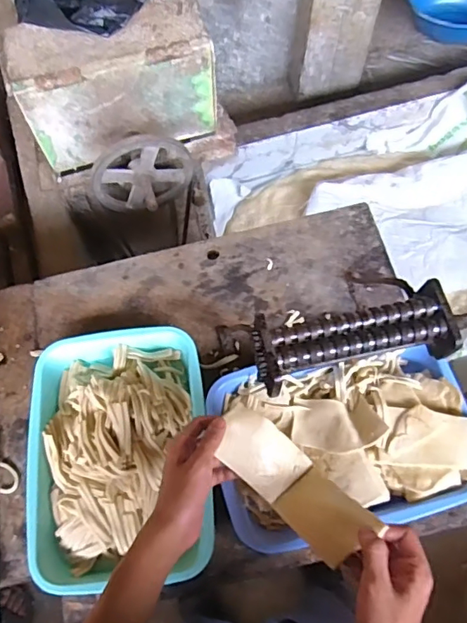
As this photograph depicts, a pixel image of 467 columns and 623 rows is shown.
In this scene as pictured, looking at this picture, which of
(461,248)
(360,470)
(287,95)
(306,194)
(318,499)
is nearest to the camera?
(318,499)

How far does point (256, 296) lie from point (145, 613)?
1.416 feet

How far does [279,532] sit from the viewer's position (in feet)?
1.99

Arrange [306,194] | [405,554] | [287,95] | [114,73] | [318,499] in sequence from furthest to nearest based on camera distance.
[287,95] > [306,194] > [114,73] > [318,499] > [405,554]

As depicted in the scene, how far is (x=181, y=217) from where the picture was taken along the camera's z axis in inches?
47.30

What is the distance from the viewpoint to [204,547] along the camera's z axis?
0.57 metres

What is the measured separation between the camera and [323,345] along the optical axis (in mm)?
454

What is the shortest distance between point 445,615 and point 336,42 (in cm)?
177.8

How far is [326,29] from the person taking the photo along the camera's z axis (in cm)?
170.1

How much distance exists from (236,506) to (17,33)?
847 mm

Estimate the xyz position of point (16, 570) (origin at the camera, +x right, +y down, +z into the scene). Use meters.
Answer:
(-0.276, 0.330, 0.633)

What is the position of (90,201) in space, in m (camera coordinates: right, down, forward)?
(-0.308, -0.234, 1.093)

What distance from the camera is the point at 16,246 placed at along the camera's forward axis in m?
1.21

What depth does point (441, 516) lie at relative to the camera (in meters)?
0.62

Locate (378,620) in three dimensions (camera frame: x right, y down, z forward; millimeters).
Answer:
(123, 262, 427)

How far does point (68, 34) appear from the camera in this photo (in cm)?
87.7

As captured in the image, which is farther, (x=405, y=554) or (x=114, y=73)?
(x=114, y=73)

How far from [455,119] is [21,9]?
143.6 cm

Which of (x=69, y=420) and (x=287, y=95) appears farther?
(x=287, y=95)

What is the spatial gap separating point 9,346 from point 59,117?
455mm

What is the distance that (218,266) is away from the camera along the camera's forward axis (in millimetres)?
767

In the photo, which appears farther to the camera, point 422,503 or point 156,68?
point 156,68

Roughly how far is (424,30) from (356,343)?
2.10 m
